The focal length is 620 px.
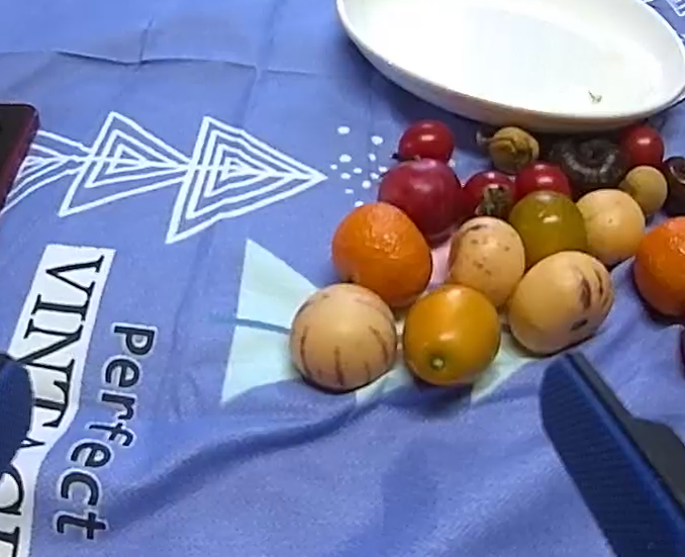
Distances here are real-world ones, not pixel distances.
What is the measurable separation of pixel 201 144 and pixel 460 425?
0.21 meters

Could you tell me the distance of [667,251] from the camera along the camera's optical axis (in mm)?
254

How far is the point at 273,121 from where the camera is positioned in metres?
0.35

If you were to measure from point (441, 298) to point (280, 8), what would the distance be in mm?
308

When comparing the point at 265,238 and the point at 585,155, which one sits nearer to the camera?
the point at 265,238

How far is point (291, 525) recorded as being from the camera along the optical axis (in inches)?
8.18

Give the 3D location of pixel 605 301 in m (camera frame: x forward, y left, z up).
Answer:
(0.241, -0.109, -0.012)

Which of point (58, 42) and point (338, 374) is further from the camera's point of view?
point (58, 42)

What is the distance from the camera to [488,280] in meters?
0.25

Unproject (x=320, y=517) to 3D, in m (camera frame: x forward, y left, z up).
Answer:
(0.210, 0.006, -0.086)

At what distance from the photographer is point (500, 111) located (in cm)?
32.0

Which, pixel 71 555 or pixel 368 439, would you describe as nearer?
pixel 71 555

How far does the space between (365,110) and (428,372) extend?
192 mm

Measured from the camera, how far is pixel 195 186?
0.31 m

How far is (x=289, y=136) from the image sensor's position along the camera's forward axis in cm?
34.5

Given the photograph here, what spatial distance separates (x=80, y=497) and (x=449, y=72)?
12.86 inches

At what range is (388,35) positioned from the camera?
1.356ft
